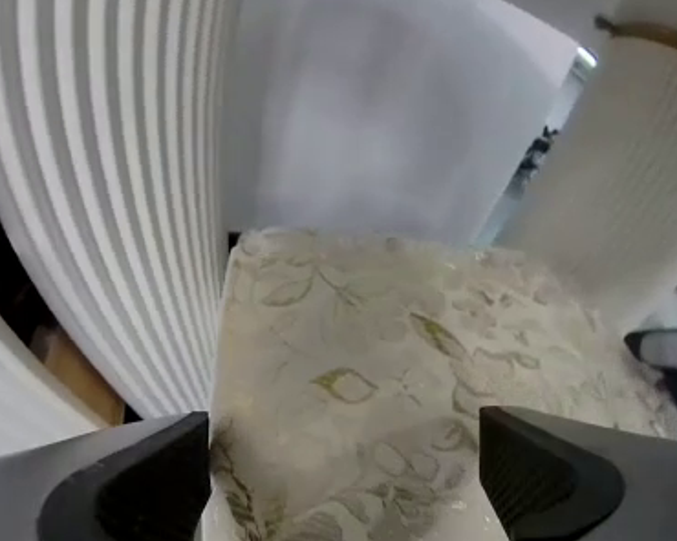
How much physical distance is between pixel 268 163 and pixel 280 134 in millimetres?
71

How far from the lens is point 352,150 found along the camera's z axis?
0.583m

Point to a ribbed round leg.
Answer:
(644,198)

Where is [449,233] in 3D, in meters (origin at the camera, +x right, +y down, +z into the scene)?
(0.324, -0.111, 0.779)

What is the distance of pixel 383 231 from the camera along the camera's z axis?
2.438 ft

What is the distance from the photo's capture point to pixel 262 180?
1.966ft

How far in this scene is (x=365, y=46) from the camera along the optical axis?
441 millimetres

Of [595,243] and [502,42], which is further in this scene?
[502,42]

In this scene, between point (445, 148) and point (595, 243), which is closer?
point (595, 243)

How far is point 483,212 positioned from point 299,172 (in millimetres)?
535

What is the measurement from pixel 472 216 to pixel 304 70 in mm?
582

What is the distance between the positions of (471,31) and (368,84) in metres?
0.244

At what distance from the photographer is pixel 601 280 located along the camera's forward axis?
26.1 centimetres

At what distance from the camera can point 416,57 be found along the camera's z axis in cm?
46.2

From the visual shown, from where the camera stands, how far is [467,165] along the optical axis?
639 millimetres

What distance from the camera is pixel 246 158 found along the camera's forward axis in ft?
1.838

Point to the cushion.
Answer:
(372, 346)

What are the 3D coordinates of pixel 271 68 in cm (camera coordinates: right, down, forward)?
(-12.5, -37.9, 44.9)
